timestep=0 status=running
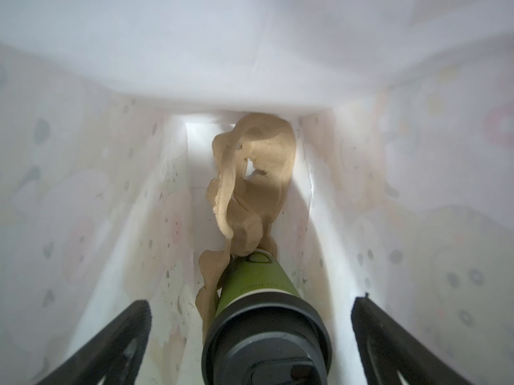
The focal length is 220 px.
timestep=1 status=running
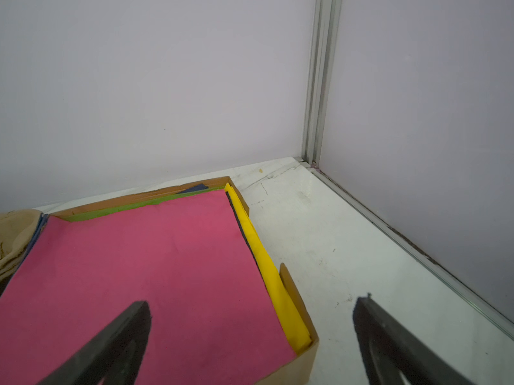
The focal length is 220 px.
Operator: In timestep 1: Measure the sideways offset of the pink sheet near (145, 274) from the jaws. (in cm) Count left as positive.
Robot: +8.7
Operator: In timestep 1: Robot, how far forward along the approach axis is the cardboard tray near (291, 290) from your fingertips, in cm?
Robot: 5.3
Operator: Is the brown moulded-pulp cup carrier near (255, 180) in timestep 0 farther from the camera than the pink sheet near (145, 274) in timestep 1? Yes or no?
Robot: yes
